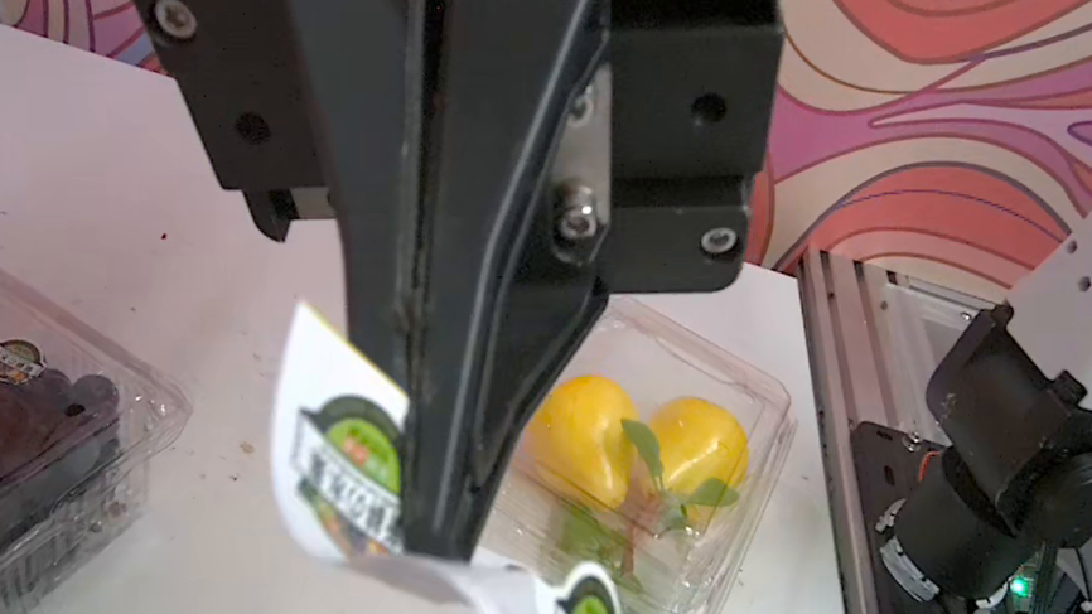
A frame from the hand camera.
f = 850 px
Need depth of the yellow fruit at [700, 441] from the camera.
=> 0.410 m
